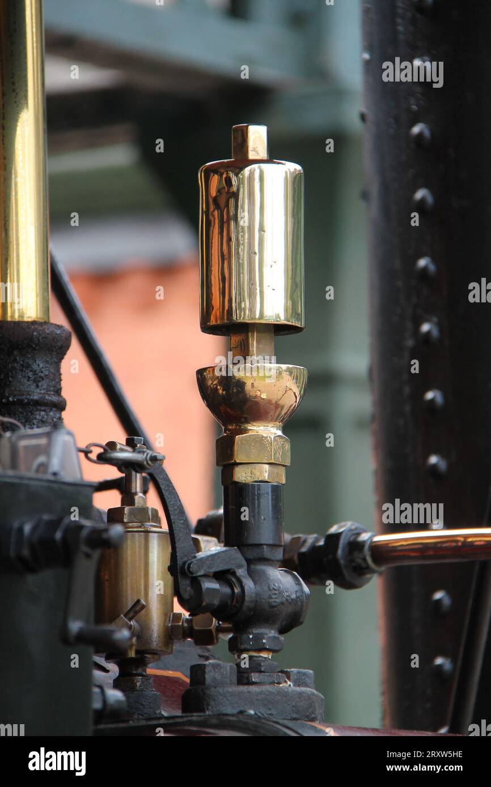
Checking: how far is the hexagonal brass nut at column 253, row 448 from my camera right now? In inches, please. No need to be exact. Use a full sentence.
Seen from the camera, the hexagonal brass nut at column 253, row 448 lies at a depth of 50 in.
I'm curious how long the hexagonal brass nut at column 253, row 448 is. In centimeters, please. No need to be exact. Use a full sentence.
Measured end to end, the hexagonal brass nut at column 253, row 448 is approximately 5 cm.
